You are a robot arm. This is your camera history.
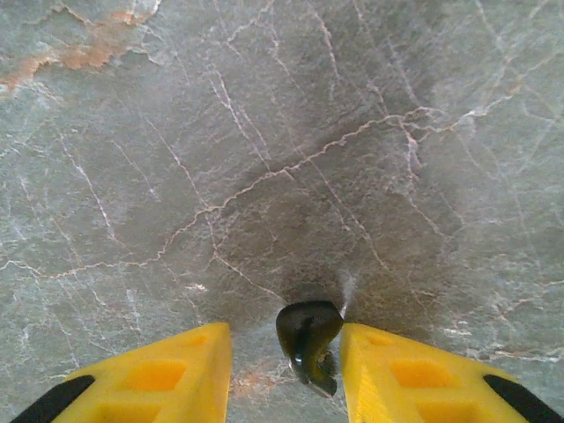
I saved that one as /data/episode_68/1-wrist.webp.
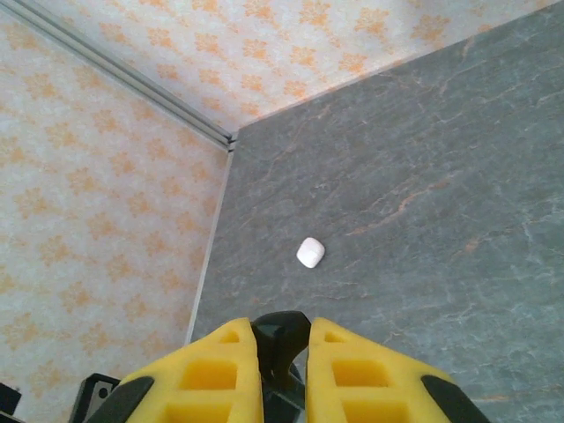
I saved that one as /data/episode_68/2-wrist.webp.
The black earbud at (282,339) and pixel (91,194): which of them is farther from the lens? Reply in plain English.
The farther one is pixel (91,194).

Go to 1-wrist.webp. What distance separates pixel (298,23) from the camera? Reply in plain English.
Around 6.8 cm.

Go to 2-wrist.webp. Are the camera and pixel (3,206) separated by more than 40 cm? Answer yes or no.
yes

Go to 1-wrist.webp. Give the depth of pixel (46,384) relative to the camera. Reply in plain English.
That's 12.6 cm.

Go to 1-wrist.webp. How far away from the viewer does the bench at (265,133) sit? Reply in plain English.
Maybe 7.7 cm.

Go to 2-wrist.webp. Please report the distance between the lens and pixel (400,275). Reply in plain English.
Estimated at 47.6 cm.

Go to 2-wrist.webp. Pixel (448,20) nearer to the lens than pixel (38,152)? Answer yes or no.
yes

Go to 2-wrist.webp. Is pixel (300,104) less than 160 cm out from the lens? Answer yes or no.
yes

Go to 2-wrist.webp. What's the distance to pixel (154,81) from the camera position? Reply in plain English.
Estimated at 79.8 cm.

